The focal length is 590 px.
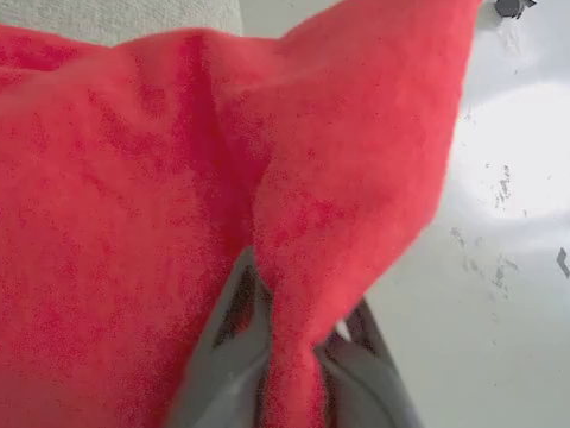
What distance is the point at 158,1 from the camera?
0.875ft

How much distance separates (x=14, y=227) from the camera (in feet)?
0.371

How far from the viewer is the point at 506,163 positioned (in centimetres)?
116.6

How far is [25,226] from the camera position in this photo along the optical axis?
11.4cm

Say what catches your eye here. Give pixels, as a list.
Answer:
- glossy pale grey floor (553, 174)

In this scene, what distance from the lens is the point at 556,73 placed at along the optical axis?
1.405 m
